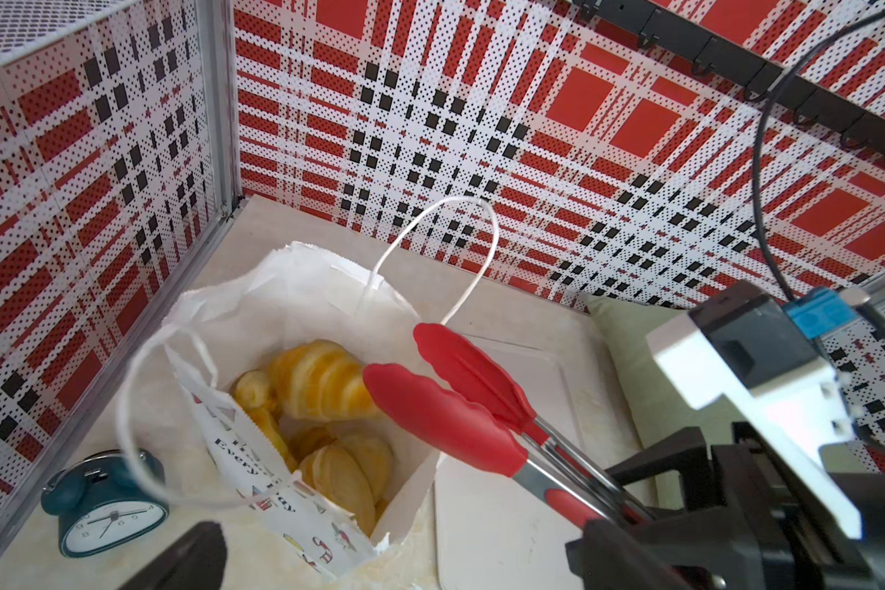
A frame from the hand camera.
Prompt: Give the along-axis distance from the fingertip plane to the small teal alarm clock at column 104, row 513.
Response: 6.7 inches more.

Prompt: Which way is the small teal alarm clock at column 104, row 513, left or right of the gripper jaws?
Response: Left!

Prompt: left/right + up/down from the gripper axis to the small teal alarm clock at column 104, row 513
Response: It's 10.6 inches left and 8.1 inches down in the gripper's frame.

